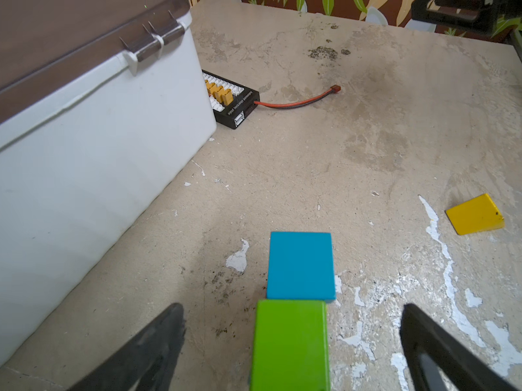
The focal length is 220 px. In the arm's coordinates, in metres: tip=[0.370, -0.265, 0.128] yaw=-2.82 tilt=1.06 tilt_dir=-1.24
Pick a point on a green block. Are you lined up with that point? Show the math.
Green block: pixel (290, 352)
Where the gripper would land if lowered straight down: (290, 319)
Gap right in the picture ≈ -0.001 m
Gap up in the picture ≈ -0.011 m
Picture right, in the arm's axes = (cos(yaw), sin(yaw)) = (cos(-2.82), sin(-2.82)) = (-0.949, -0.316)
Picture up, in the arm's axes = (-sin(yaw), cos(yaw)) = (0.316, -0.949)
Move = gap right * picture right + gap up * picture up = -0.001 * (-0.949, -0.316) + (-0.011) * (0.316, -0.949) = (-0.003, 0.011) m
New position = tip + move = (0.370, -0.265) + (-0.003, 0.011) = (0.367, -0.254) m
Length of the move = sqrt((-0.003)^2 + 0.011^2) = 0.011 m
Lined up (within 0.02 m)? 0.011 < 0.02, so yes
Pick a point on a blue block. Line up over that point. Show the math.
Blue block: pixel (301, 279)
Where the gripper would land if lowered straight down: (290, 319)
Gap right in the picture ≈ 0.005 m
Gap up in the picture ≈ 0.014 m
Picture right, in the arm's axes = (cos(yaw), sin(yaw)) = (cos(-2.82), sin(-2.82)) = (-0.949, -0.316)
Picture up, in the arm's axes = (-sin(yaw), cos(yaw)) = (0.316, -0.949)
Move = gap right * picture right + gap up * picture up = 0.005 * (-0.949, -0.316) + 0.014 * (0.316, -0.949) = (0.000, -0.015) m
New position = tip + move = (0.370, -0.265) + (0.000, -0.015) = (0.370, -0.280) m
Length of the move = sqrt(0.000^2 + (-0.015)^2) = 0.015 m
Lined up already (within 0.02 m)? 0.015 < 0.02, so yes
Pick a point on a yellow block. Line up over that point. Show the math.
Yellow block: pixel (475, 216)
Where the gripper would land if lowered straight down: (290, 319)
Gap right in the picture ≈ 0.194 m
Gap up in the picture ≈ 0.099 m
Picture right, in the arm's axes = (cos(yaw), sin(yaw)) = (cos(-2.82), sin(-2.82)) = (-0.949, -0.316)
Picture up, in the arm's axes = (-sin(yaw), cos(yaw)) = (0.316, -0.949)
Move = gap right * picture right + gap up * picture up = 0.194 * (-0.949, -0.316) + 0.099 * (0.316, -0.949) = (-0.153, -0.155) m
New position = tip + move = (0.370, -0.265) + (-0.153, -0.155) = (0.217, -0.420) m
Length of the move = sqrt((-0.153)^2 + (-0.155)^2) = 0.218 m
Lined up already (within 0.02 m)? 0.218 >= 0.02, so no
